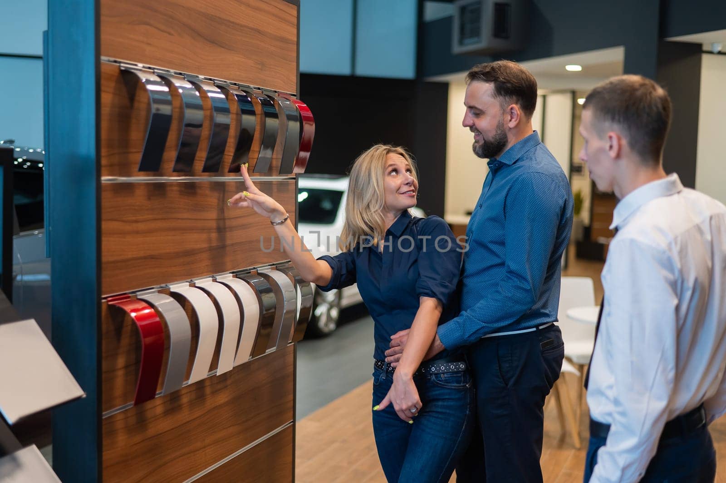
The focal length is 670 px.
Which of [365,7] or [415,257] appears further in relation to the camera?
[365,7]

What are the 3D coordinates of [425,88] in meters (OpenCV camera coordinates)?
(0.90, -2.19, 9.62)

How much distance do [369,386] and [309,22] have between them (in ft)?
18.0

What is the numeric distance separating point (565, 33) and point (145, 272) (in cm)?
646

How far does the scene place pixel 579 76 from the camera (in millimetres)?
9039

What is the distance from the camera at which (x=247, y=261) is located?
2.30m

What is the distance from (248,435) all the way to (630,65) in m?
5.47

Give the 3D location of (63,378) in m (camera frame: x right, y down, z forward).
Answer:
(-0.65, 0.29, 1.45)

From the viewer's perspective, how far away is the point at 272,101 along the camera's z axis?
2199mm

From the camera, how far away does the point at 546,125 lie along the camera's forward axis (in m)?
11.0

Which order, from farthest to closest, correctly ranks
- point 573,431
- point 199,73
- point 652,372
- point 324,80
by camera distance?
point 324,80 → point 573,431 → point 199,73 → point 652,372

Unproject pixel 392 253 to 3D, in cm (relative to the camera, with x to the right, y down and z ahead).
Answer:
(9, 4, 207)

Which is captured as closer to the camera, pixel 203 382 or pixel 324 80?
pixel 203 382

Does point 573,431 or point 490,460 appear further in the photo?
point 573,431

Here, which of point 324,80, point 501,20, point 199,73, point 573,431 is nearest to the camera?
point 199,73

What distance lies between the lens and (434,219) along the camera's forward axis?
2.07 m

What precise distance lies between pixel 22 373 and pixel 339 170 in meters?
8.24

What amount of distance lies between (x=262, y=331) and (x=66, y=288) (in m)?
0.63

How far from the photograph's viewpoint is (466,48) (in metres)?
8.14

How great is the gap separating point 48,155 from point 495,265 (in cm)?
130

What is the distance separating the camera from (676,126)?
6055mm

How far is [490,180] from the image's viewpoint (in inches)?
85.8

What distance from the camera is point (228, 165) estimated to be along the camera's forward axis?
2.10 metres
